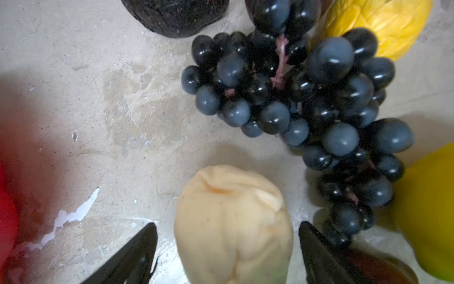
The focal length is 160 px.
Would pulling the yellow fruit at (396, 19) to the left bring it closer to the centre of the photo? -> Yes.
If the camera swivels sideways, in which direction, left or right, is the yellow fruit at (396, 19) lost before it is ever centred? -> Left.
